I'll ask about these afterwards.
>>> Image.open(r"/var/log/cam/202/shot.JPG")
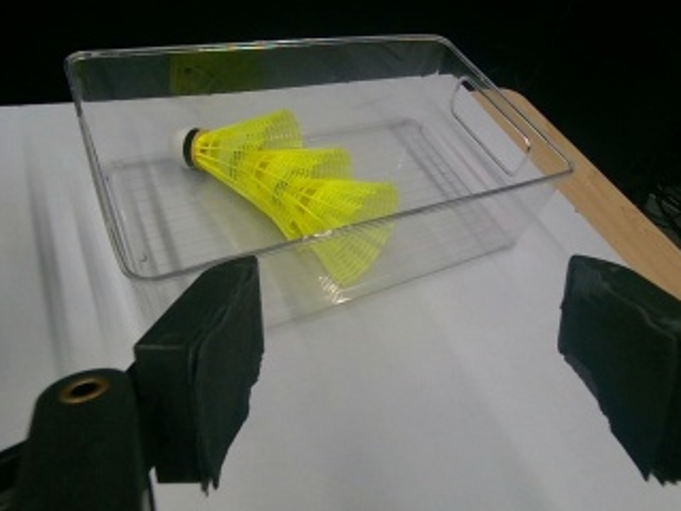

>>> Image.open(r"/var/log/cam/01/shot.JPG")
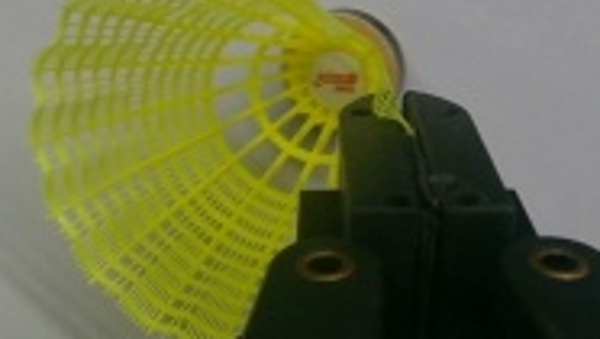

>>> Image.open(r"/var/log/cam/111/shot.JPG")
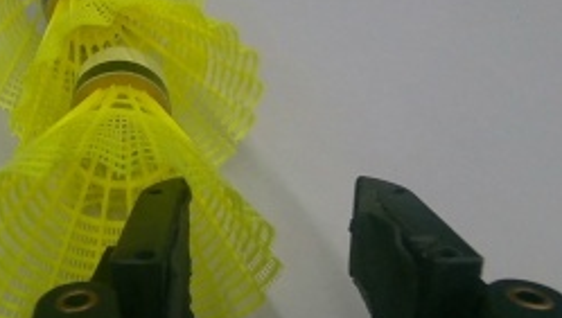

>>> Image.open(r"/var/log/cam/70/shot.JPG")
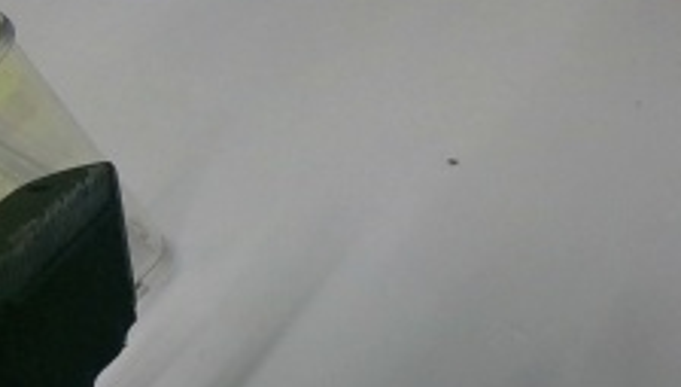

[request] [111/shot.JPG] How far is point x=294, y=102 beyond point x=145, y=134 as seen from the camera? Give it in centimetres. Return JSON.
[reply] {"value_cm": 9.3}
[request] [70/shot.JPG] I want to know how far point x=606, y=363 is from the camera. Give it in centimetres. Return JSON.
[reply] {"value_cm": 13.8}
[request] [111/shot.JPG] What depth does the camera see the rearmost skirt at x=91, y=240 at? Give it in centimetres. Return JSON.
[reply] {"value_cm": 9.4}
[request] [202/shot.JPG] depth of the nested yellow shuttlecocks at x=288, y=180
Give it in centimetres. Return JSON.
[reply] {"value_cm": 26.7}
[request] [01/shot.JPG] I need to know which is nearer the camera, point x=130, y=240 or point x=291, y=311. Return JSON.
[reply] {"value": "point x=291, y=311"}
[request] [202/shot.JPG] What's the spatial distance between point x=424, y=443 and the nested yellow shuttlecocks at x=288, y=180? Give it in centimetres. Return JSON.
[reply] {"value_cm": 16.1}
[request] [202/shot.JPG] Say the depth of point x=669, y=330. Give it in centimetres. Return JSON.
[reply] {"value_cm": 6.4}
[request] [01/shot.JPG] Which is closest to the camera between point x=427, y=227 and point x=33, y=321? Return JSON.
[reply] {"value": "point x=427, y=227"}
